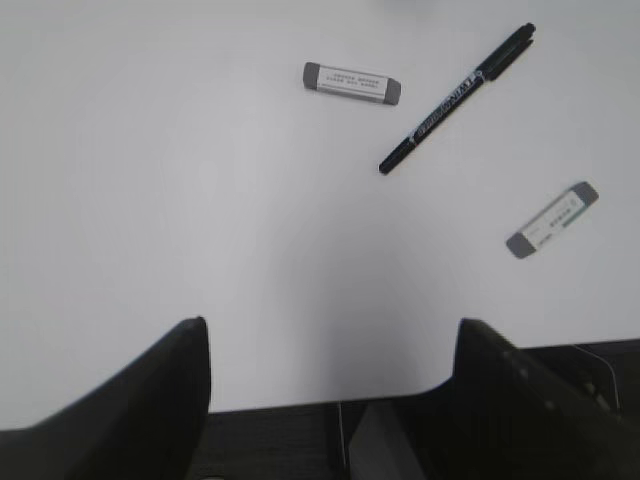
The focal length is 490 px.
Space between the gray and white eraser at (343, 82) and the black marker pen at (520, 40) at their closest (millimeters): 21
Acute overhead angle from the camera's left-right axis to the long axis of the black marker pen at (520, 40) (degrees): 44
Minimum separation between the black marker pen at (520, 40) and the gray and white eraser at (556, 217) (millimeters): 86
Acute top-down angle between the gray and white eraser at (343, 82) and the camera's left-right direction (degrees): 11
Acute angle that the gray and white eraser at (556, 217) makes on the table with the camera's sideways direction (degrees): 40
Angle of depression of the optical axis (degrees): 89
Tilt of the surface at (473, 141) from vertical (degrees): 90
